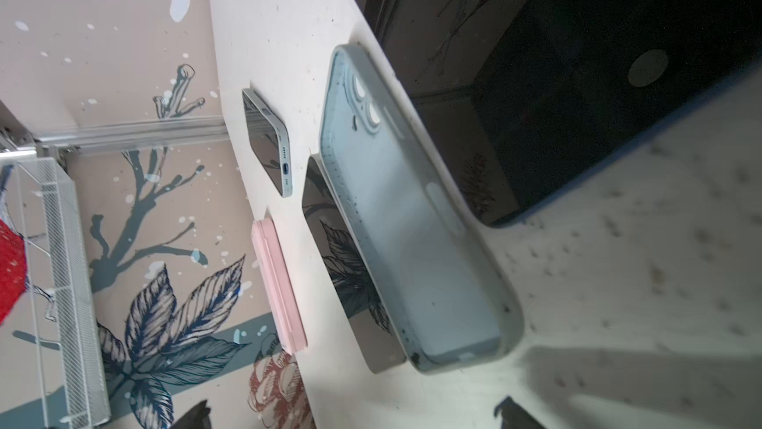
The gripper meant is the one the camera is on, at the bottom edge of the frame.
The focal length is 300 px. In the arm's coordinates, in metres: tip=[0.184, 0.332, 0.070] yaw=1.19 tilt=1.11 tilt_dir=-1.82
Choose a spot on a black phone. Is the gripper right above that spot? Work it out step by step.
Black phone: pixel (347, 273)
Spot straight below the gripper: (492, 349)
Error right in the image ≈ -0.110 m
Error up in the image ≈ -0.035 m (measured parallel to the ground, though from here the point appears above the landing spot)
Image right, in the arm's axes = (cos(yaw), sin(yaw)) = (cos(1.19), sin(1.19)) = (0.372, 0.928)
Image up, in the arm's axes = (-sin(yaw), cos(yaw)) = (-0.928, 0.372)
Move = error right × image right + error up × image up = -0.110 × (0.372, 0.928) + (-0.035) × (-0.928, 0.372) = (-0.008, -0.115) m
Target = tip + move = (0.184, 0.332) + (-0.008, -0.115) = (0.176, 0.217) m
Distance to move = √((-0.008)² + (-0.115)²) = 0.115 m
Lined up (within 0.02 m)? 0.115 ≥ 0.02, so no
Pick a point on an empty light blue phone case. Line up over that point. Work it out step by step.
Empty light blue phone case: pixel (411, 232)
Spot straight below the gripper: (492, 349)
Error right in the image ≈ -0.056 m
Error up in the image ≈ 0.022 m
Image right, in the arm's axes = (cos(yaw), sin(yaw)) = (cos(1.19), sin(1.19)) = (0.372, 0.928)
Image up, in the arm's axes = (-sin(yaw), cos(yaw)) = (-0.928, 0.372)
Move = error right × image right + error up × image up = -0.056 × (0.372, 0.928) + 0.022 × (-0.928, 0.372) = (-0.041, -0.044) m
Target = tip + move = (0.184, 0.332) + (-0.041, -0.044) = (0.143, 0.288) m
Distance to move = √((-0.041)² + (-0.044)²) = 0.060 m
Lined up before moving (within 0.02 m)? 0.060 ≥ 0.02, so no
